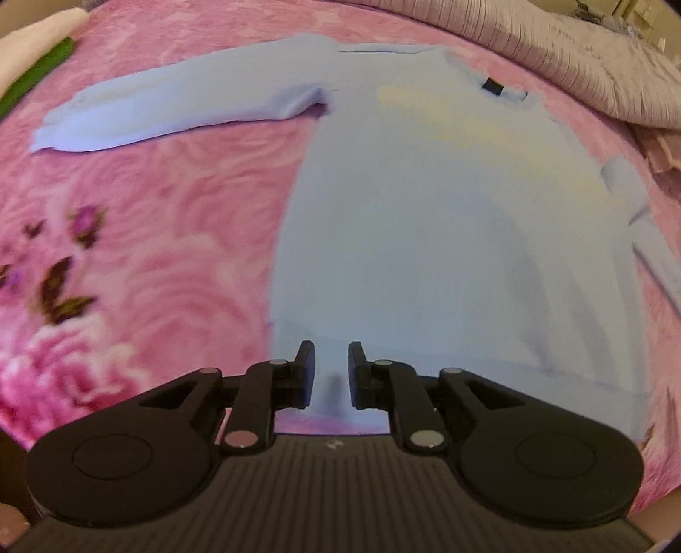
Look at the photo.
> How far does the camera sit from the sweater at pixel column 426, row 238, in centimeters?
approx. 25.5 cm
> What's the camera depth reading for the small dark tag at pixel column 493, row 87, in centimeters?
approx. 40.0 cm
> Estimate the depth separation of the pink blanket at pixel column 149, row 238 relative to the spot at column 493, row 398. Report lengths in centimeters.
approx. 12.6 cm
